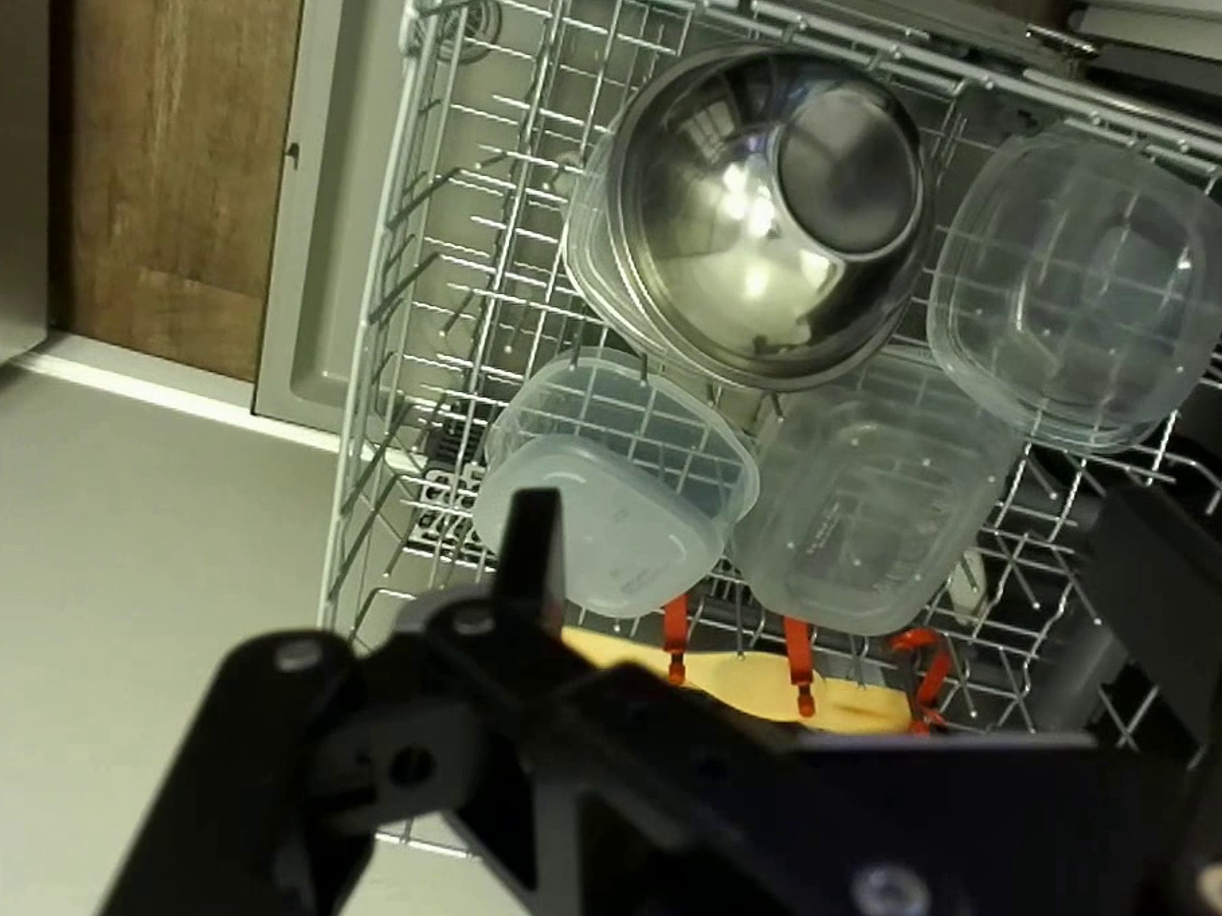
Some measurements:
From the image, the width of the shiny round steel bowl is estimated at 18.1 centimetres.
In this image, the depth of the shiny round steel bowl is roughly 48.8 centimetres.
